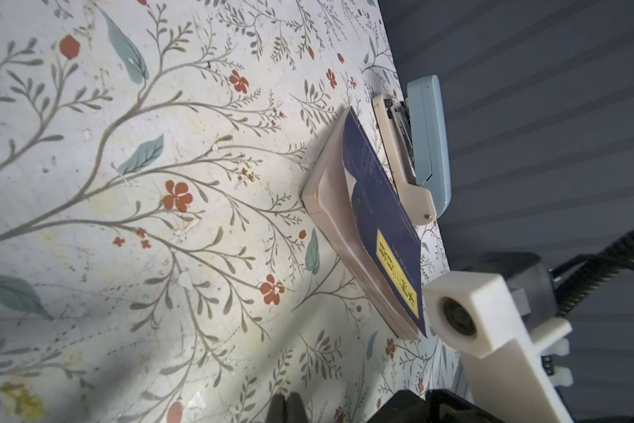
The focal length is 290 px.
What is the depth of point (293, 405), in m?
0.086
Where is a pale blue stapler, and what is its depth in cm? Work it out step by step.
Location: (410, 123)
Opposite edges: (407, 99), (436, 218)
Apparent span = sqrt((436 - 407)^2 + (218 - 99)^2) = 122 px
Actual span ≈ 13.2 cm
Distance = focal length * actual span / apparent span = 290 * 13.2 / 122 = 31.4 cm
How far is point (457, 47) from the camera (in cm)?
43.3
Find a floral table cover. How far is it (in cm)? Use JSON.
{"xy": [115, 285], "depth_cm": 11.6}
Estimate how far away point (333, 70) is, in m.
0.282
